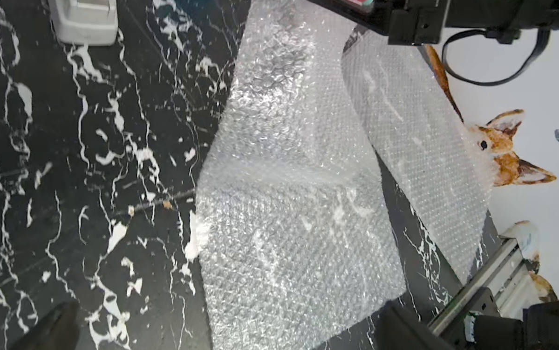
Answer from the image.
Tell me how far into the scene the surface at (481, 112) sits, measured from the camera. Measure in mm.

Looks like 764 millimetres.

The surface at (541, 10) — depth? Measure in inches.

I'd estimate 7.3 inches.

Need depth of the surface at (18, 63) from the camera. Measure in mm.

220 millimetres from the camera.

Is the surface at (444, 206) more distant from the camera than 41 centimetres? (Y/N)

Y

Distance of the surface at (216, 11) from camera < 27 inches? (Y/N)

Y

